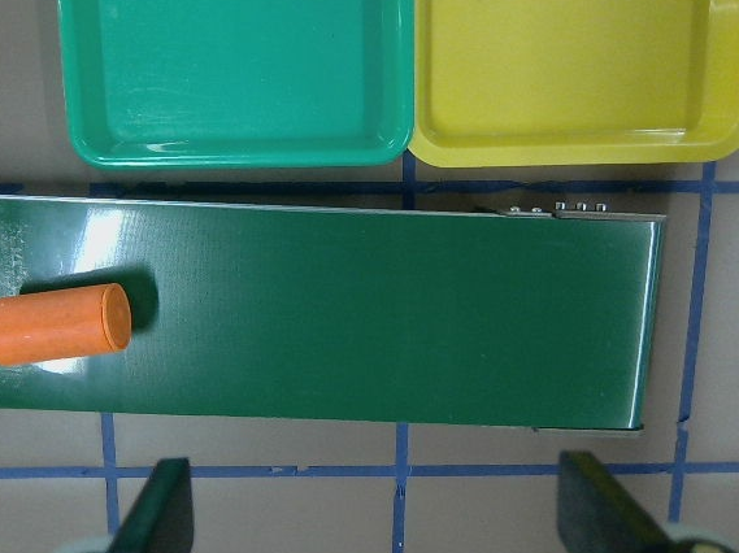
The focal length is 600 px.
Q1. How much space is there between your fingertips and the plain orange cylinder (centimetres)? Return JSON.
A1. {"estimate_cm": 28.4}

